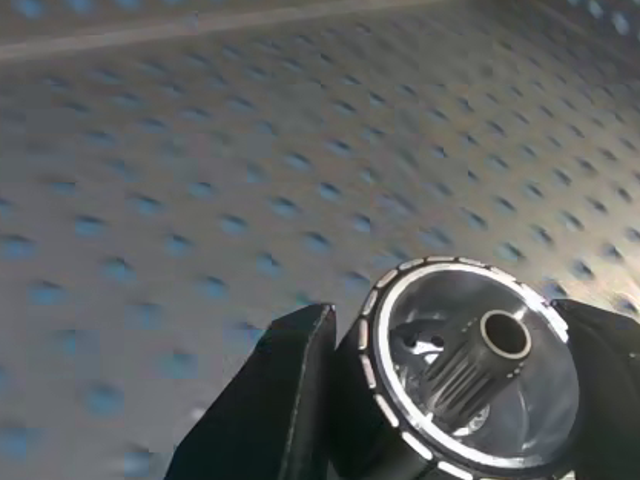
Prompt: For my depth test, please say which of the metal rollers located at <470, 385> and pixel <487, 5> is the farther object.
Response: pixel <487, 5>

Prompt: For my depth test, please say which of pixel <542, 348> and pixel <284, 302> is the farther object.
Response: pixel <284, 302>

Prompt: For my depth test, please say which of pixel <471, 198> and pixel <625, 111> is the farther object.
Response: pixel <625, 111>

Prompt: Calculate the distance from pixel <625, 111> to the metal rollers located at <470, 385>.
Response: 18.4 centimetres

